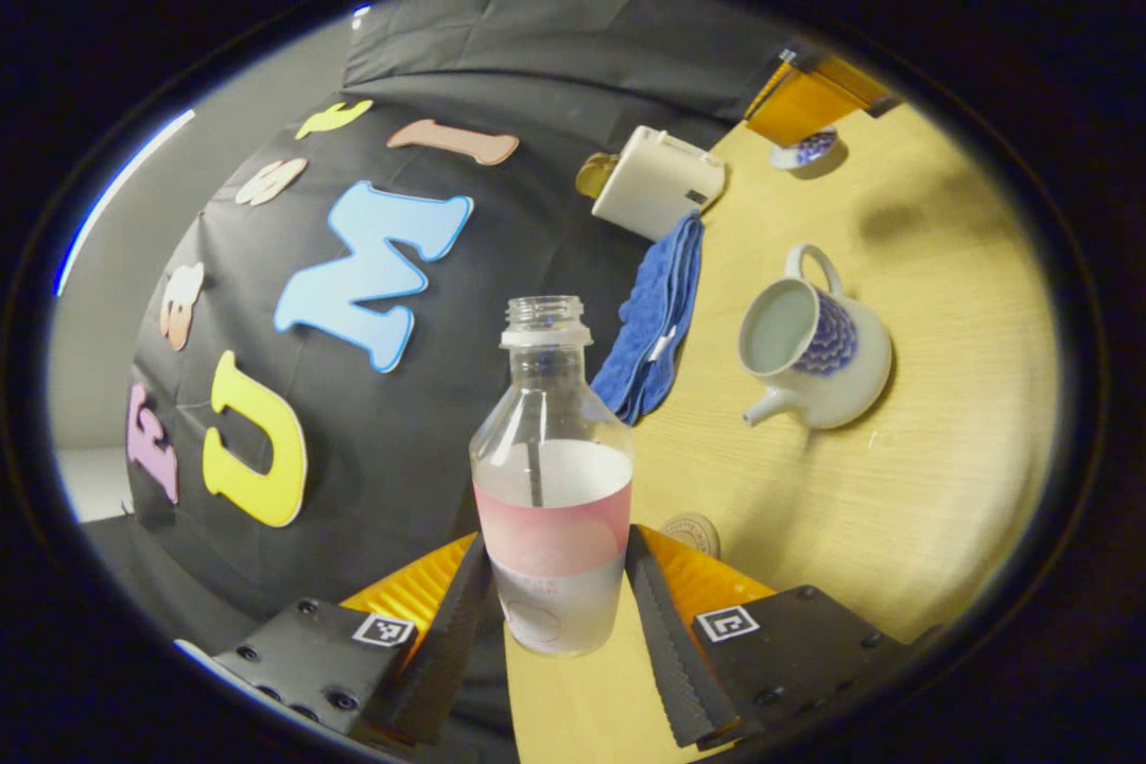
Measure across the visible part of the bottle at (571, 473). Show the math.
Actual size ≈ 5.2 cm
Opposite edges: (473, 486), (633, 466)
Size in pixels = √((633 − 473)² + (486 − 466)²) = 161 px
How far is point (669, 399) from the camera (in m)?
0.366
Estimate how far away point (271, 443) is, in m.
0.463
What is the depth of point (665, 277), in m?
0.436
